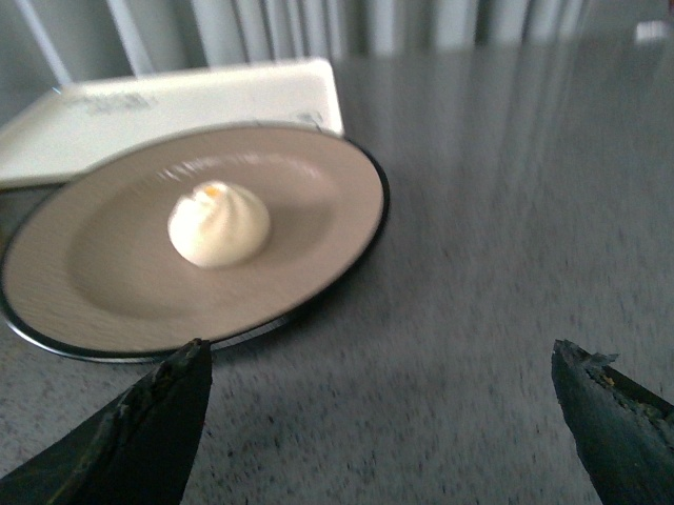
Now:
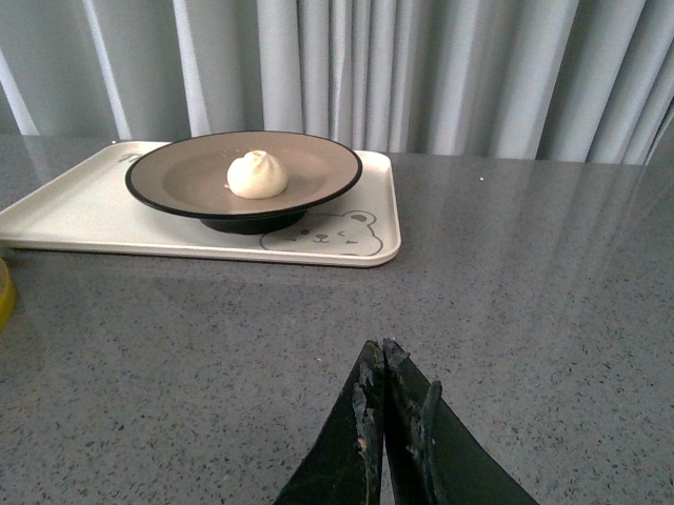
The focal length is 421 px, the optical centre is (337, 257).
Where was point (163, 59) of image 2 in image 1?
out of view
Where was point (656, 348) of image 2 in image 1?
[568, 178]
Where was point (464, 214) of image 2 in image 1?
[405, 99]
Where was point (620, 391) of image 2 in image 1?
[534, 213]
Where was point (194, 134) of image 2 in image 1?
[134, 66]
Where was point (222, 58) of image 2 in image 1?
out of view
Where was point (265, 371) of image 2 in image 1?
hidden
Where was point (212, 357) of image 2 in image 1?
hidden
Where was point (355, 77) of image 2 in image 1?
out of view
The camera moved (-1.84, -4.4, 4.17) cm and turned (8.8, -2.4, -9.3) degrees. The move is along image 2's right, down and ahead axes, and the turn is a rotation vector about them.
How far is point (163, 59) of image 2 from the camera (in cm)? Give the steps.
In image 1: out of view, so can't triangulate
Depth ≈ 60.6 cm
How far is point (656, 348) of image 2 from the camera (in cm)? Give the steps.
In image 1: (568, 178)
Lens distortion: small
Corrected for the turn = (568, 178) rotated by (-8.8, 2.4, 9.3) degrees = (594, 282)
Shift in y = 282 − 348 = -66 px
Pixels from centre = 282 − 257 = 25 px
Depth = (focal length × move down − pixels from centre × move ahead) ÷ shift = (421 × (-4.4) − 25 × 4.17) ÷ (-66) = (-1852.4 − 104.25) ÷ (-66) = -1956.65 ÷ (-66) = 29.6 cm
